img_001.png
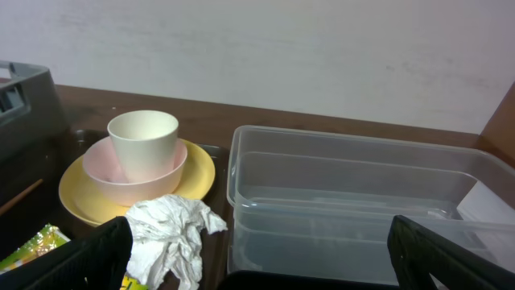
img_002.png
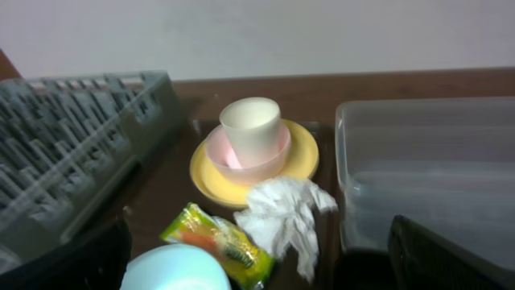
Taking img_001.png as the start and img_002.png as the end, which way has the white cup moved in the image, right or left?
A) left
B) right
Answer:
B)
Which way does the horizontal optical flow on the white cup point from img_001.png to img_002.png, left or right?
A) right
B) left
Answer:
A)
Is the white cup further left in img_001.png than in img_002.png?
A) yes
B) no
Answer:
A)
